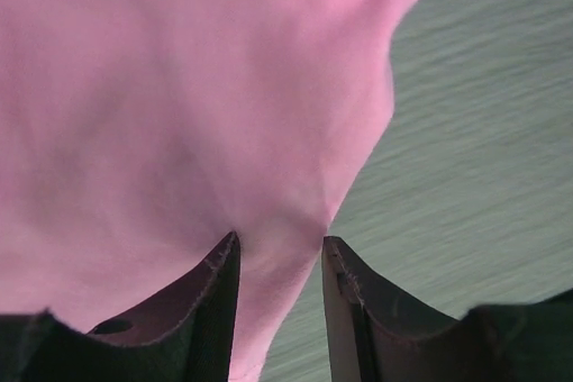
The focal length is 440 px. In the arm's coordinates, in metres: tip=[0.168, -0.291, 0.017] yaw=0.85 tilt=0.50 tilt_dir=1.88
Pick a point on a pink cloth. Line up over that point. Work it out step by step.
Pink cloth: pixel (155, 88)
Going straight down, the gripper lands at: (280, 241)
Offset right in the picture ≈ -0.035 m
Offset up in the picture ≈ 0.054 m
Picture right, in the arm's axes = (cos(yaw), sin(yaw)) = (cos(0.85), sin(0.85)) = (0.660, 0.751)
Picture up, in the arm's axes = (-sin(yaw), cos(yaw)) = (-0.751, 0.660)
Move = offset right × picture right + offset up × picture up = -0.035 × (0.660, 0.751) + 0.054 × (-0.751, 0.660) = (-0.064, 0.009) m
Goal = tip + move = (0.168, -0.291) + (-0.064, 0.009) = (0.104, -0.282) m
Length of the move = √((-0.064)² + 0.009²) = 0.065 m
Lined up before moving (within 0.02 m)? 0.065 ≥ 0.02, so no
